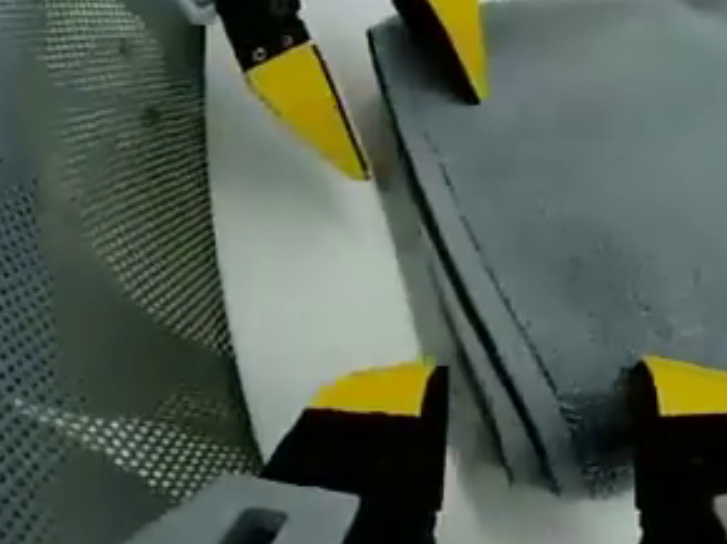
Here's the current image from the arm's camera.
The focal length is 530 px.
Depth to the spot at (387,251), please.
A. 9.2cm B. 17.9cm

B. 17.9cm

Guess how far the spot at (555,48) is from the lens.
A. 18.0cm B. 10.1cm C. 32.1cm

A. 18.0cm

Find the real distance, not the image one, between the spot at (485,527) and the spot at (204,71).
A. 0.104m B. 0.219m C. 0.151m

B. 0.219m

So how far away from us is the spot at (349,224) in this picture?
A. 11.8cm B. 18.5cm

B. 18.5cm

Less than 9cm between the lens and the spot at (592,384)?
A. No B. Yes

A. No

